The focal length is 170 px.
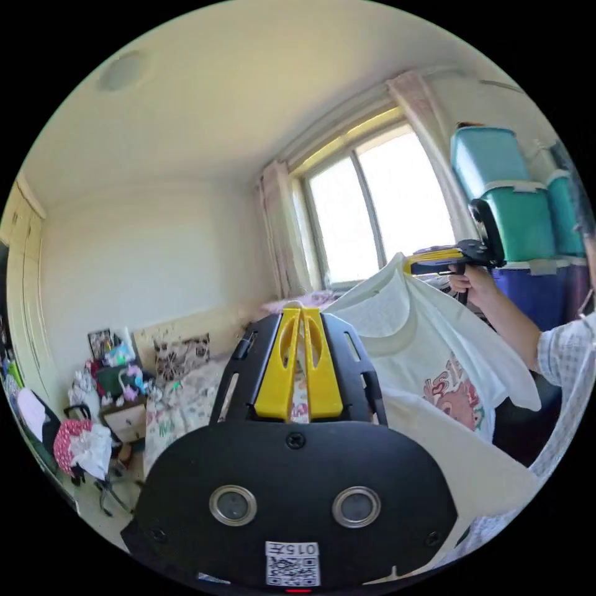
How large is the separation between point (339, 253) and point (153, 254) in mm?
2149

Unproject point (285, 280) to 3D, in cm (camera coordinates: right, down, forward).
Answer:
(-17.3, -29.2, 211.6)

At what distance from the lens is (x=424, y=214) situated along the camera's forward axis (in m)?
1.130

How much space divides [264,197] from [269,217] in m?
0.327

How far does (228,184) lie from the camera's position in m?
2.067

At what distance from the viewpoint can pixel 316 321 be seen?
0.105m

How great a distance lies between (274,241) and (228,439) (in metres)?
2.249

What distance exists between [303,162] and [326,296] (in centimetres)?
166.1

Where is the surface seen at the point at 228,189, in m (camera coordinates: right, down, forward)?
(-1.020, -1.650, 2.078)

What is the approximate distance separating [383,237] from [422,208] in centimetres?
45.6

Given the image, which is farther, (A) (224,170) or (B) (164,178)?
(A) (224,170)

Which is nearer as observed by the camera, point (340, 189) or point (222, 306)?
point (340, 189)

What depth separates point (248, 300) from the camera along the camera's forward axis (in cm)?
223.1

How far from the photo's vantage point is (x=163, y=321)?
1566mm

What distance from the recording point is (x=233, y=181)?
6.946 feet

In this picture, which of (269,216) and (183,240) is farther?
(269,216)

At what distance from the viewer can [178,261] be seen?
5.579 feet

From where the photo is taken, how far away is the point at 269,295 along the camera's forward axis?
2424mm

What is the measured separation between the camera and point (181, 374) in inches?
53.15

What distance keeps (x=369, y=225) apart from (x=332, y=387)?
71.58 inches

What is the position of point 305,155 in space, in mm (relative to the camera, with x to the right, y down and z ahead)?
(69, -1812, 1670)
